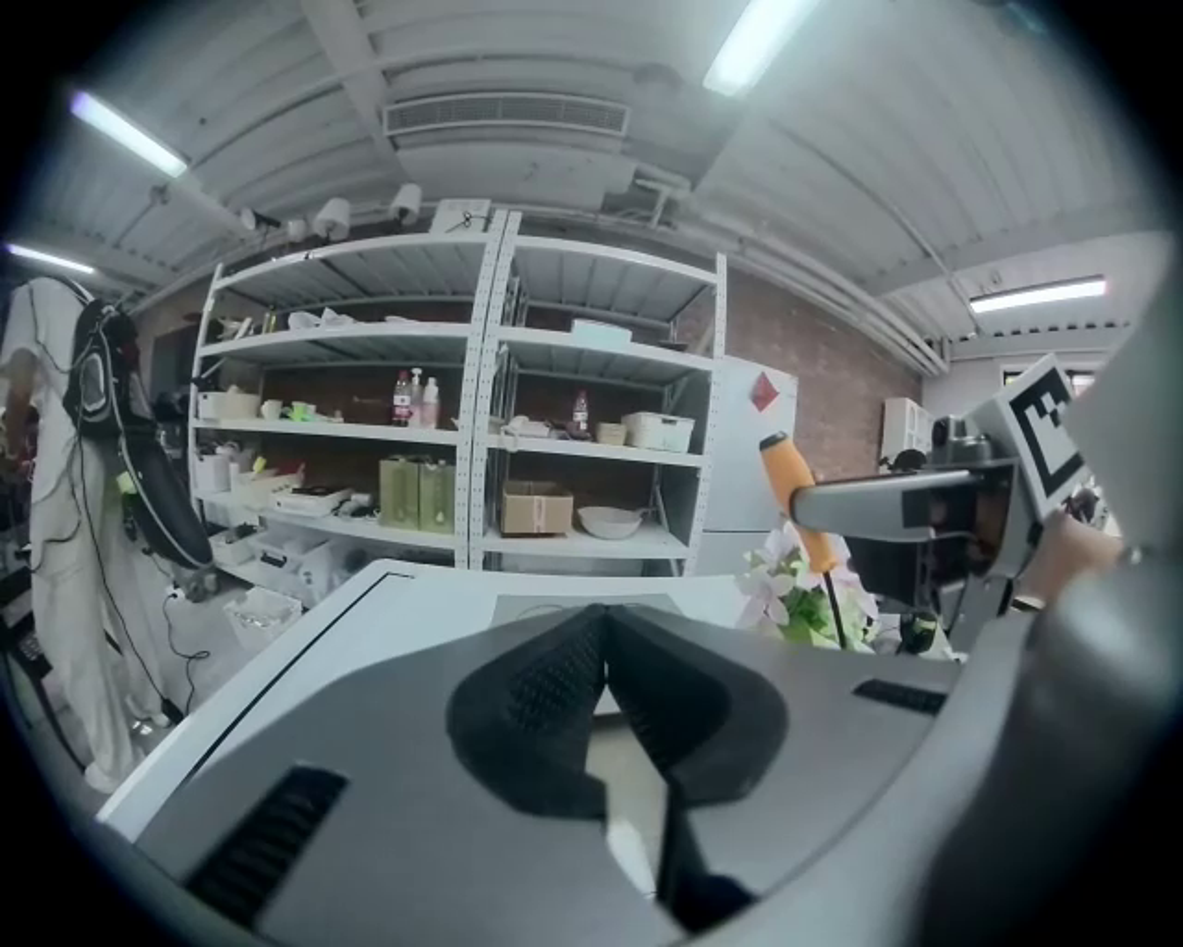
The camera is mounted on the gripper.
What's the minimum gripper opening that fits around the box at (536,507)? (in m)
About 0.275 m, judging by the image.
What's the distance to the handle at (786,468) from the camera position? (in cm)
About 15.4 cm.
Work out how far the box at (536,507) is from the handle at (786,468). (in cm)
Approximately 101.0 cm.
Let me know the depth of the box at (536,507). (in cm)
The depth is 109.1 cm.
